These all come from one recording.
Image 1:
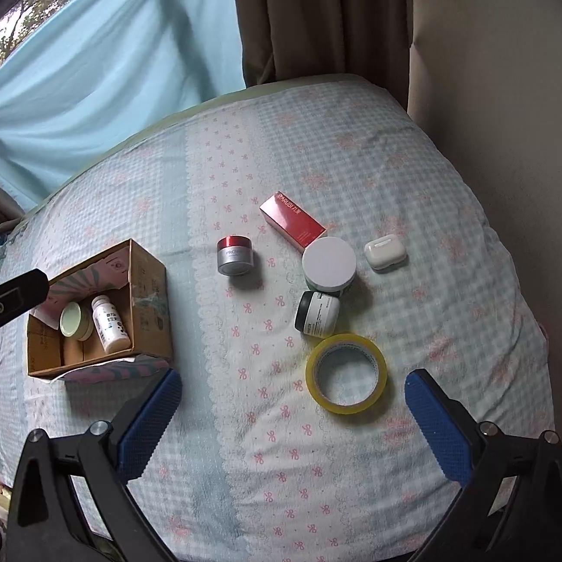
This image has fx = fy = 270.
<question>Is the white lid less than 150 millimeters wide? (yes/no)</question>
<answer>Yes.</answer>
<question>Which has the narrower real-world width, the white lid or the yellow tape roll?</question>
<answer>The white lid.</answer>
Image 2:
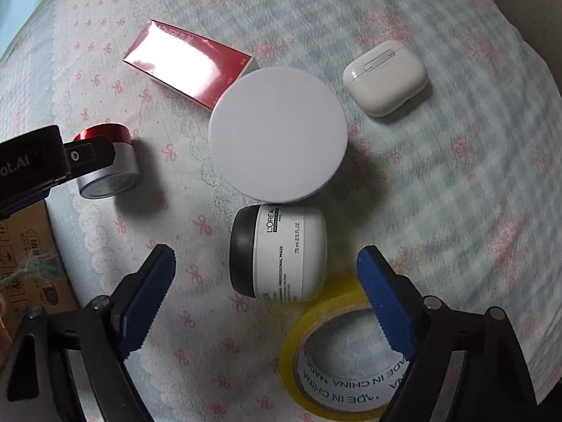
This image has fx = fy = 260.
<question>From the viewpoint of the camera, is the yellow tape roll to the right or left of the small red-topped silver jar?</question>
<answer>Right.</answer>
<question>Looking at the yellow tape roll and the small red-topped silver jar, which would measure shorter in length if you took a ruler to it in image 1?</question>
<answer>The small red-topped silver jar.</answer>
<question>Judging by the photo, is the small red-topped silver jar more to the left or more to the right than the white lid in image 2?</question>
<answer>Left.</answer>
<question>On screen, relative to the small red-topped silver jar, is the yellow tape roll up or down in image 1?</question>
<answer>Down.</answer>
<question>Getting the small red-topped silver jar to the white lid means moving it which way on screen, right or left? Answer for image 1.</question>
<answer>Right.</answer>
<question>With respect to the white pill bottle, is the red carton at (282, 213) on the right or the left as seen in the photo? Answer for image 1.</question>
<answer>Right.</answer>
